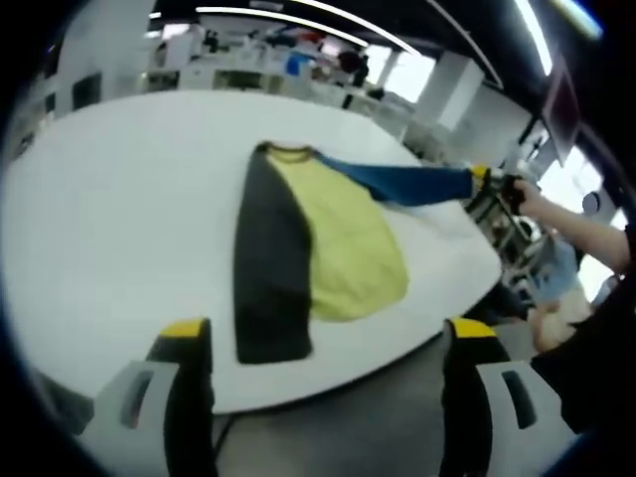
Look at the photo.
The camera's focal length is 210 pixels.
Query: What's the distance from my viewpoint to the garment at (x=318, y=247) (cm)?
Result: 31.5
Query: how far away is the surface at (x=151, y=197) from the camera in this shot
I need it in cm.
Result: 27.6
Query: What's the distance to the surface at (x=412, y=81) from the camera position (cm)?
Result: 387.5
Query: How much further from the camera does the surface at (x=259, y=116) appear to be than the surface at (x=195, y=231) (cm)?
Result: 37.3
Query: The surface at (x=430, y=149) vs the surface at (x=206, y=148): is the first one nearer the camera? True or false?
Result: false
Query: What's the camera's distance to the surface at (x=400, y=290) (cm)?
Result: 32.8
